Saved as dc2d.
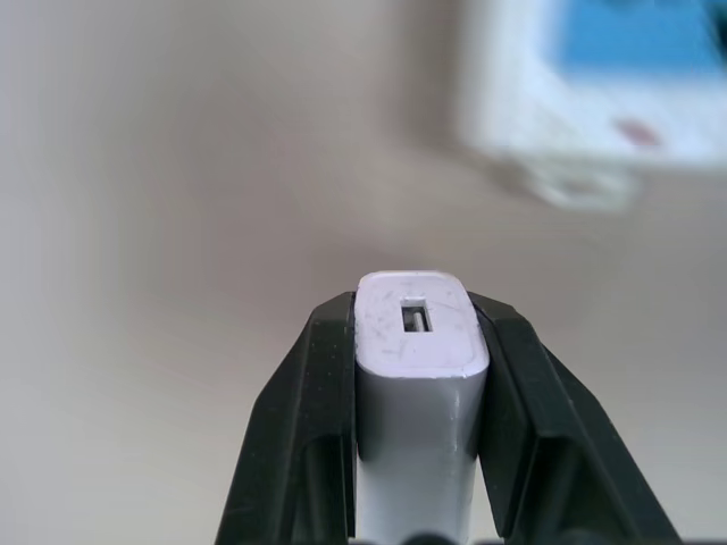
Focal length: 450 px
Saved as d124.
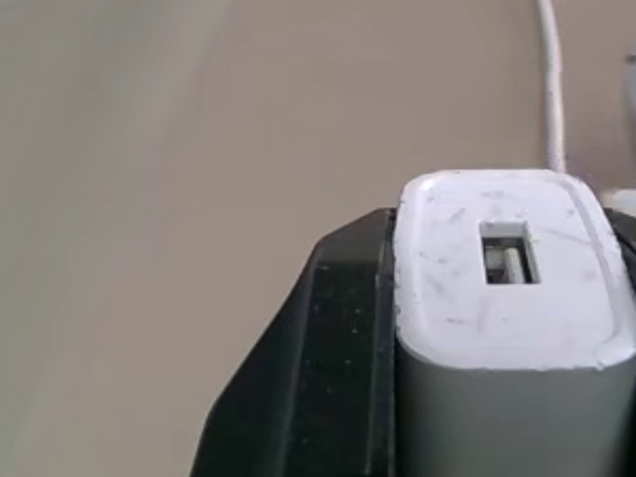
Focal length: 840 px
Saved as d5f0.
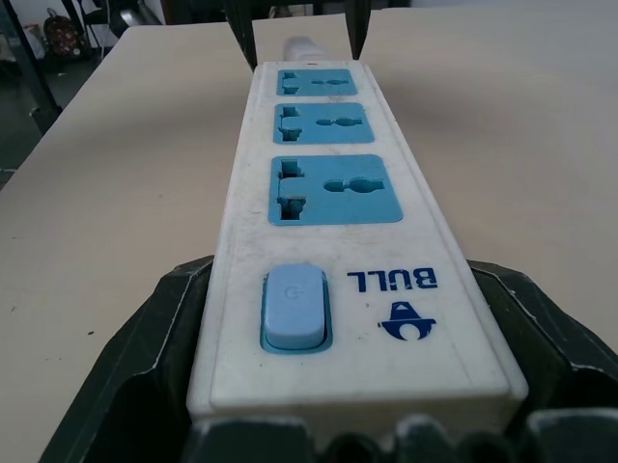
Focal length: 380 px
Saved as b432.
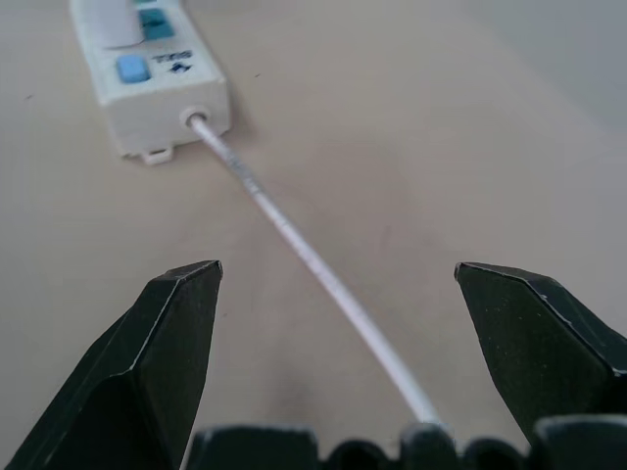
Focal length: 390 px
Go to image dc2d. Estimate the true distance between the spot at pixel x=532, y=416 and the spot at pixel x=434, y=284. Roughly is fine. My estimate is 0.04 meters.
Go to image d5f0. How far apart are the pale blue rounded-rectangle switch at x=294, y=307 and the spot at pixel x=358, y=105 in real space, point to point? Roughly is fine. About 0.10 meters, straight-line.
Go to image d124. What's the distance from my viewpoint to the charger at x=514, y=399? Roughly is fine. Looks like 0.07 meters.
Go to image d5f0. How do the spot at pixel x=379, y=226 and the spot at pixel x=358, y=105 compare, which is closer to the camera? That would be the spot at pixel x=379, y=226.
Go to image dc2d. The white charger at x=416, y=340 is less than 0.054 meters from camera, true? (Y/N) N.
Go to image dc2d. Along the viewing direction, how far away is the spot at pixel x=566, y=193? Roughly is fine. 0.11 meters from the camera.
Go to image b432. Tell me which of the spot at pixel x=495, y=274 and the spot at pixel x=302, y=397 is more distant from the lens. The spot at pixel x=302, y=397.
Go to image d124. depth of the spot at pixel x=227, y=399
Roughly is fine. Its depth is about 0.07 meters.
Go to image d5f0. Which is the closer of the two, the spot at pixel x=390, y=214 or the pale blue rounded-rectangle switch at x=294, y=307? That's the pale blue rounded-rectangle switch at x=294, y=307.
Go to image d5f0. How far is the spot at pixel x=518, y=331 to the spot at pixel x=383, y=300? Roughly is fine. About 0.02 meters apart.
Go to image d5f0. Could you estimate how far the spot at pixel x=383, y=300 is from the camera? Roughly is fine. Around 0.07 meters.
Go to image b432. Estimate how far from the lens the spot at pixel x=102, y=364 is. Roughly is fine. Estimated at 0.06 meters.
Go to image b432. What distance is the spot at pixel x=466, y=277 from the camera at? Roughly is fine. Depth: 0.10 meters.
